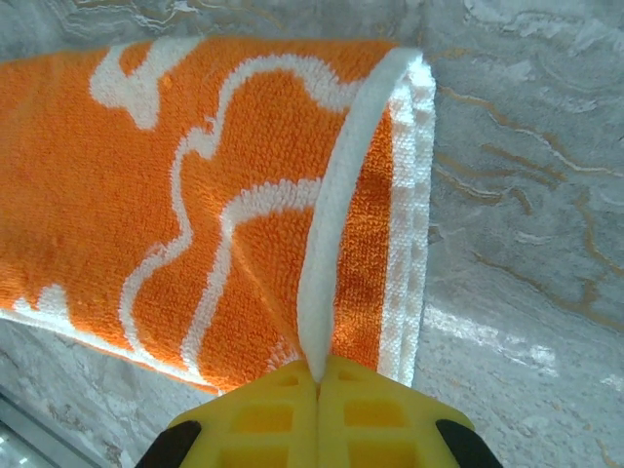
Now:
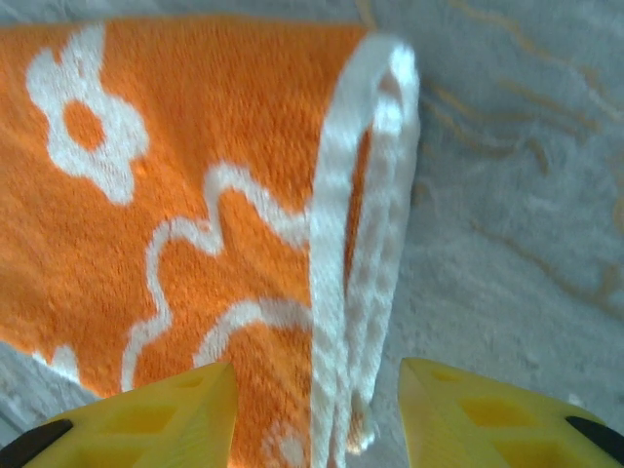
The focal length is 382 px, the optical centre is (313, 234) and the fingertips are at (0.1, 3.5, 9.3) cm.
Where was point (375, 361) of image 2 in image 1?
[410, 372]
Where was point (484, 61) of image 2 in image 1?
[470, 132]
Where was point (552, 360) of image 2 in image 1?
[553, 359]
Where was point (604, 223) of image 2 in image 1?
[579, 249]
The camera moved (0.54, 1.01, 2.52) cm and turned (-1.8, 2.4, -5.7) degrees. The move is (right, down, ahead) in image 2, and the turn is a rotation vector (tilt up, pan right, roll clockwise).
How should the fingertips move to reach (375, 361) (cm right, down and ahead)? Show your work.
Match in image 1: (410, 372)
Lens distortion: small
With the camera's turn undone = (410, 372) rotated by (1.8, -2.4, 5.7) degrees = (379, 365)
Shift in x = 379 - 375 = 4 px, too small to triangulate
Depth by eye ~ 10.6 cm
Right of the camera = (x - centre x) * depth / focal length = (375 - 313) * 10.6 / 382 = 1.7 cm
Down from the camera = (y - centre y) * depth / focal length = (361 - 234) * 10.6 / 382 = 3.5 cm
Offset = (right, down, depth) - fingertips = (1.7, 3.5, 10.6) - (0.1, 3.5, 9.3) = (1.6, 0.0, 1.3) cm
Is that point where the fingertips would close? maybe
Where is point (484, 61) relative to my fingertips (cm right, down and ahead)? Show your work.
Match in image 1: (470, 132)
Lens distortion: small
With the camera's turn undone = (470, 132) rotated by (1.8, -2.4, 5.7) degrees = (463, 136)
Shift in y = 136 - 61 = 75 px
Pixels from centre = 136 - 234 = -98 px
Depth = (focal length * move down - pixels from centre * move ahead) / shift = (382 * 1.01 - (-98) * 2.52) / 75 = (385.82 - (-246.96)) / 75 = 632.78 / 75 = 8.4 cm
Right of the camera = (x - centre x) * depth / focal length = (484 - 313) * 8.4 / 382 = 3.8 cm
Down from the camera = (y - centre y) * depth / focal length = (61 - 234) * 8.4 / 382 = -3.8 cm
Offset = (right, down, depth) - fingertips = (3.8, -3.8, 8.4) - (0.1, 3.5, 9.3) = (3.7, -7.3, -0.9) cm
Is that point where the fingertips would close? no
